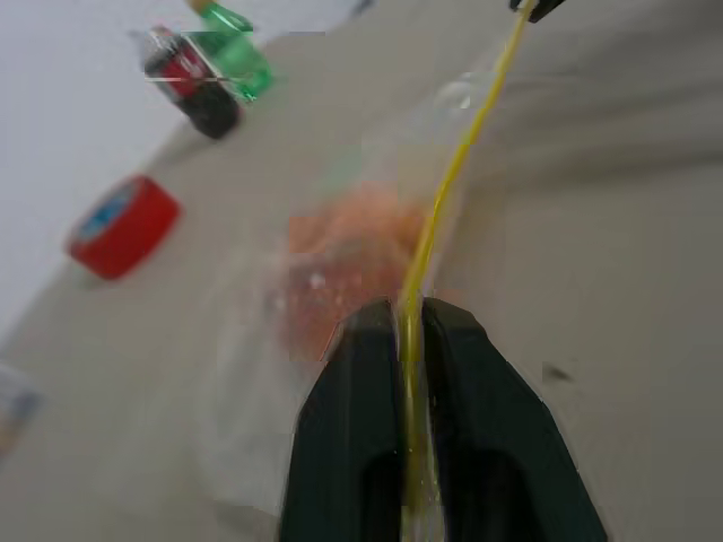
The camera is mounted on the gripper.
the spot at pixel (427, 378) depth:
0.080 m
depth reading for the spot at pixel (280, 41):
0.710 m
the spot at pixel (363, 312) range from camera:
0.088 m
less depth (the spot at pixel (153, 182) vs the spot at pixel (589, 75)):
The spot at pixel (589, 75)
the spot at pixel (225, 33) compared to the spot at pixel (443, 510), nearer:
The spot at pixel (443, 510)
